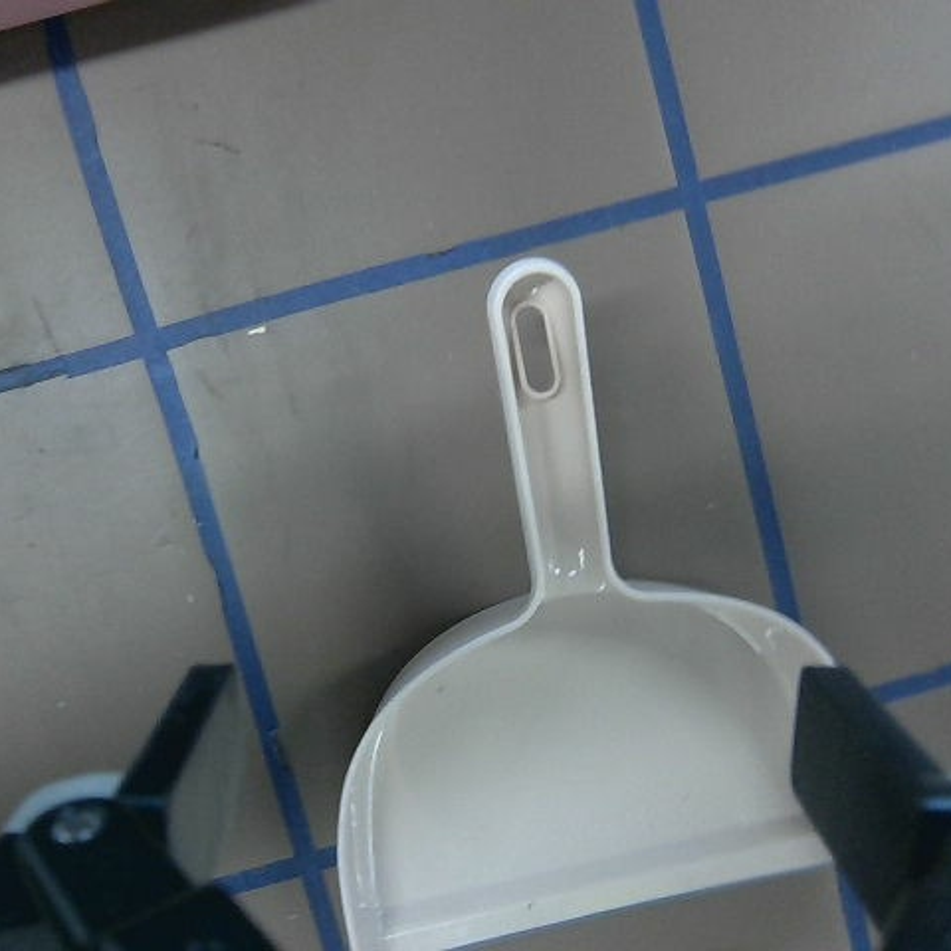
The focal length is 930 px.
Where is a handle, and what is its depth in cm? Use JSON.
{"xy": [535, 298], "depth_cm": 39.2}
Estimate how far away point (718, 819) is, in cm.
41.7
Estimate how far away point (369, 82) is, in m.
0.384
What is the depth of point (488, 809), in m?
0.412
